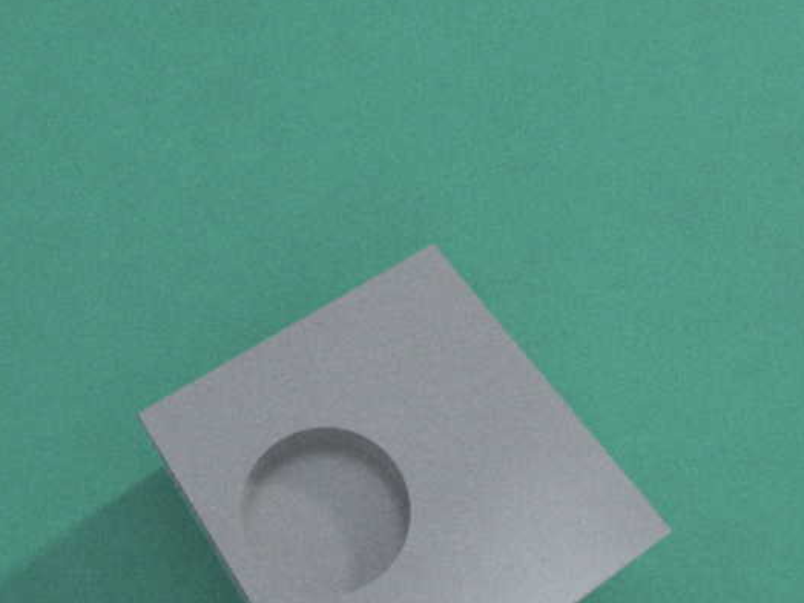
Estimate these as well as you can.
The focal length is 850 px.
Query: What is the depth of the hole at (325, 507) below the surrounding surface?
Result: 1 cm
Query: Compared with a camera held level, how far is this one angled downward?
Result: 61°
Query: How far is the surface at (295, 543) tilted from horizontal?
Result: 0°
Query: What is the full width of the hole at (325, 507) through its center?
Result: 4 cm
